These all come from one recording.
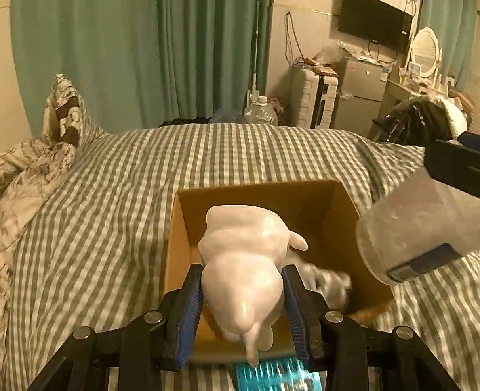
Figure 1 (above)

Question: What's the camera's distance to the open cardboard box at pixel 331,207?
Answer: Close to 33.3 cm.

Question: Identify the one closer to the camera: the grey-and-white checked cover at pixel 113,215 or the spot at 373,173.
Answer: That's the grey-and-white checked cover at pixel 113,215.

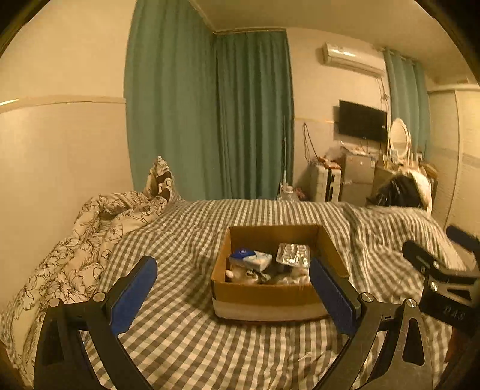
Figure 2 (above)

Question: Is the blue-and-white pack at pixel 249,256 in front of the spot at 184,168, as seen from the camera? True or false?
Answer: True

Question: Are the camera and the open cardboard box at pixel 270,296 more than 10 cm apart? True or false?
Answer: True

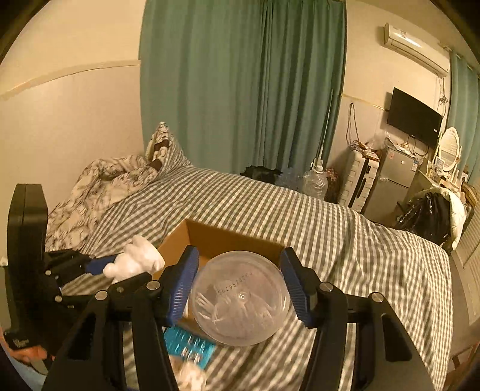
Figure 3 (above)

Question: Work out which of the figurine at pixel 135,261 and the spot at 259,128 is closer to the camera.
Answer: The figurine at pixel 135,261 is nearer the lens.

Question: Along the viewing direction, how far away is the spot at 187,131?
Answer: I'd estimate 111.1 cm.

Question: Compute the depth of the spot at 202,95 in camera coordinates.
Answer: Around 110.4 cm.

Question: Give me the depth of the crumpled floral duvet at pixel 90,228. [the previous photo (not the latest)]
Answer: It's about 44.7 cm away.

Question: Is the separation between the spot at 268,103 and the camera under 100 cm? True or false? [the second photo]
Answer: False

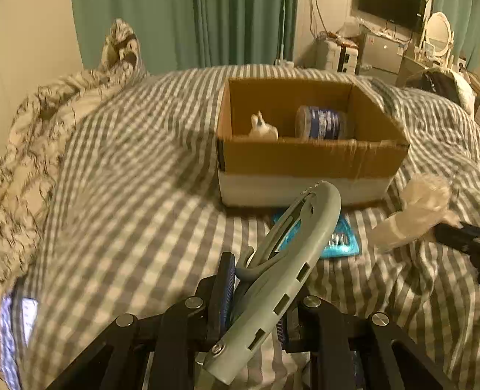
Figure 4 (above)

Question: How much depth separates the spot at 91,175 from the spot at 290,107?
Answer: The spot at 290,107 sits 9.2 cm further back.

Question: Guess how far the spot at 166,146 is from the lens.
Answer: The spot at 166,146 sits about 35.2 cm away.

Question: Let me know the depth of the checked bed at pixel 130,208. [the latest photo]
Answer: Roughly 19.7 cm.

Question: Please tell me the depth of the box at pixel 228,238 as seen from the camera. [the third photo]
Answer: Maybe 36.9 cm.

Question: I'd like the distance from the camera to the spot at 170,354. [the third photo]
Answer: Depth: 23.1 cm.

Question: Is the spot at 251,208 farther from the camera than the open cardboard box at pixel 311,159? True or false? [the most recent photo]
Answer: True

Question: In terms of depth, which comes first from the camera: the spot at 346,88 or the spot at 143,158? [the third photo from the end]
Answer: Should be the spot at 143,158.

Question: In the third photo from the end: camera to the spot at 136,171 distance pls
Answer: It's 83.1 cm away.

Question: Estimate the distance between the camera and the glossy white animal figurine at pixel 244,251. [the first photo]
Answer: Looks like 10.8 cm.

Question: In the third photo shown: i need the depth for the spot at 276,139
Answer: Around 216.9 cm.

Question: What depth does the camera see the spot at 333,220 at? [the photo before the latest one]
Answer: Maybe 50.8 cm.

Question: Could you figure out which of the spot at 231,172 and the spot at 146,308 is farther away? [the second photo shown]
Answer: It's the spot at 231,172.

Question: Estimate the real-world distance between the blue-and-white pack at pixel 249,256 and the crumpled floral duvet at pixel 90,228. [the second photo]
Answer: Somewhere around 48.7 cm.

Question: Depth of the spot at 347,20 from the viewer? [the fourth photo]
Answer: 147.9 cm from the camera.

